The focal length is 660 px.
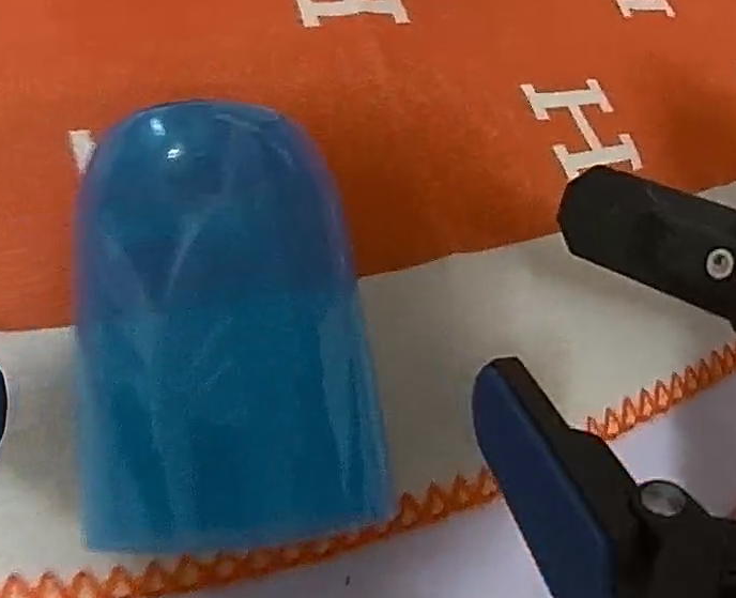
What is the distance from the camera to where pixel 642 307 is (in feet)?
0.829

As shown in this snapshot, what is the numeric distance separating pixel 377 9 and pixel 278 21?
44 millimetres

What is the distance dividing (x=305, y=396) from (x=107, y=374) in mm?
46

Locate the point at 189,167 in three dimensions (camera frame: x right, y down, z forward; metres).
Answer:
(-0.041, -0.030, 0.147)

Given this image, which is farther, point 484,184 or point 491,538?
point 484,184

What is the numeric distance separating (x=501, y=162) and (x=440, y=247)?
0.155 feet

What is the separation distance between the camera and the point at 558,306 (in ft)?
0.783

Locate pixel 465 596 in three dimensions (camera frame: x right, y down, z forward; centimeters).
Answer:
(3.5, 9.8, 20.1)

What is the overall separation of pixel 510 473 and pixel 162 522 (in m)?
0.079

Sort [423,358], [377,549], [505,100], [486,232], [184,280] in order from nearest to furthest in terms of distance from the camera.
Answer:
[184,280]
[377,549]
[423,358]
[486,232]
[505,100]

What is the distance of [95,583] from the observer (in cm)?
16.3

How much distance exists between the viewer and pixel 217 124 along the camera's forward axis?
0.497ft

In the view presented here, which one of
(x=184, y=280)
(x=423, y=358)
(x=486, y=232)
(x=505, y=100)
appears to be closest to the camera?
(x=184, y=280)

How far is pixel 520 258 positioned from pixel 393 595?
4.91 inches

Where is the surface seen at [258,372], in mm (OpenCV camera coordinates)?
(-24, 17, 147)

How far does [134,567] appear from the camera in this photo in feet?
0.552

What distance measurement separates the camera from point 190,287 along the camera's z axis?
0.144 metres

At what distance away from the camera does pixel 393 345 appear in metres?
0.213

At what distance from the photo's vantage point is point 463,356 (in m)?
0.220

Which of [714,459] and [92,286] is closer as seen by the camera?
[92,286]

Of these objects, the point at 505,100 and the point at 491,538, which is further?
the point at 505,100

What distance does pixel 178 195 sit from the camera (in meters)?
0.146

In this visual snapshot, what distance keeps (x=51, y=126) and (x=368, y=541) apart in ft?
0.548
